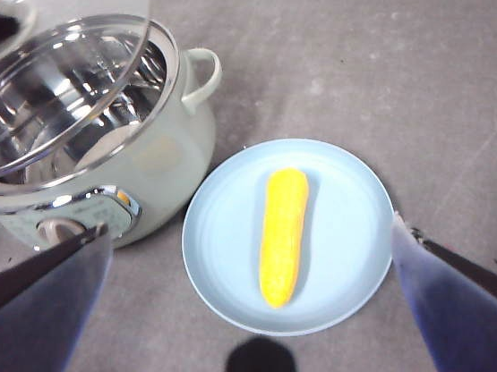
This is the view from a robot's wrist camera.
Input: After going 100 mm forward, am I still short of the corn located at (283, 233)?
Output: yes
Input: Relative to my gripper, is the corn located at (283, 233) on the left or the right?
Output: From what I can see, right.
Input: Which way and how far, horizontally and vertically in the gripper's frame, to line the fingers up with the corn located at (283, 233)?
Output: It's 27 mm to the right and 124 mm down.
